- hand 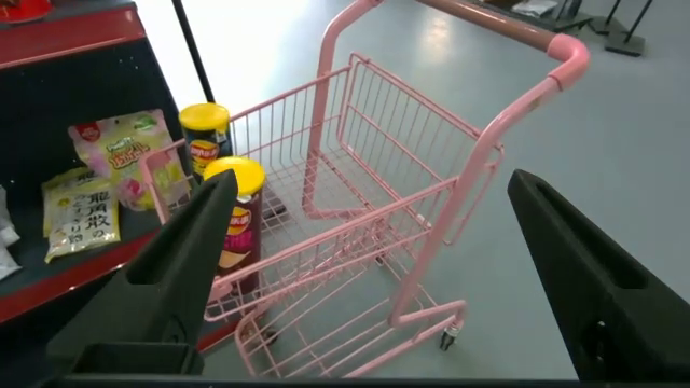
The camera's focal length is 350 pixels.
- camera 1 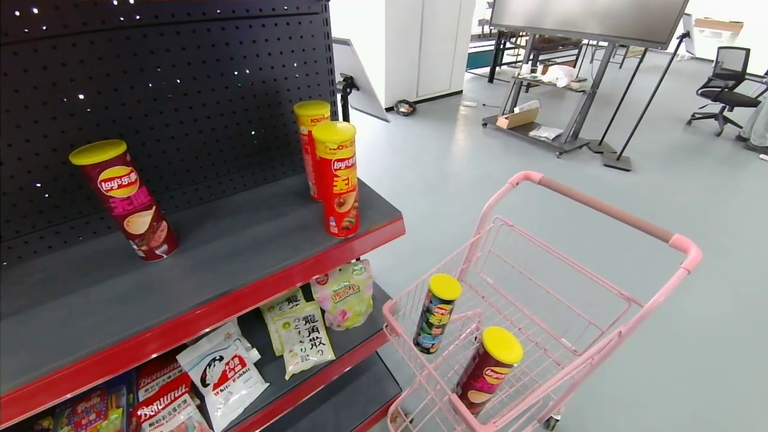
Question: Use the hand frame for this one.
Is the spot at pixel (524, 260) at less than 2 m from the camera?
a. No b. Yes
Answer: b. Yes

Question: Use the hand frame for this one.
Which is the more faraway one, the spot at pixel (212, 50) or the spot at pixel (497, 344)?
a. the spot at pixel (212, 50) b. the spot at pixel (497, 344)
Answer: a. the spot at pixel (212, 50)

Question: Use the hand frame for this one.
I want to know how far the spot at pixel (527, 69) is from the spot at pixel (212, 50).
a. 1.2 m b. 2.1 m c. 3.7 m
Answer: b. 2.1 m

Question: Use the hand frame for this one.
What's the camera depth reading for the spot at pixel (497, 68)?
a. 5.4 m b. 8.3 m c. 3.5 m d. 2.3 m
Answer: d. 2.3 m

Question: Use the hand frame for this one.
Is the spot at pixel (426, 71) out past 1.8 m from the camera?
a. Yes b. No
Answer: a. Yes

